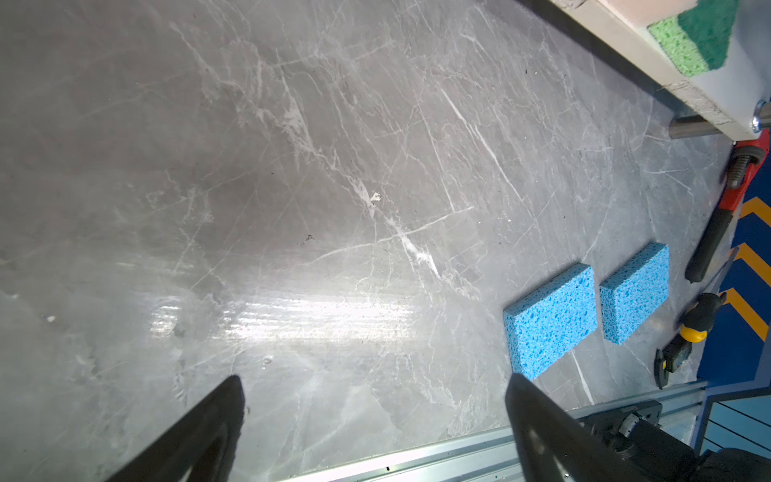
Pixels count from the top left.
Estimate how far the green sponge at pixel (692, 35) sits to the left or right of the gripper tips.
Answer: From here, 8.3 inches right.
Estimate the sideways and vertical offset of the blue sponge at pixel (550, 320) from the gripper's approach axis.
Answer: It's 6.8 inches right and 4.1 inches down in the gripper's frame.
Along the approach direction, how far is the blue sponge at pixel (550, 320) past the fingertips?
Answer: It's 5.6 inches.
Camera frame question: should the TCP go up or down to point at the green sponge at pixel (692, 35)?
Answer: Move the hand up.
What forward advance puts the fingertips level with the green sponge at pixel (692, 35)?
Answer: Close to 6.1 inches.
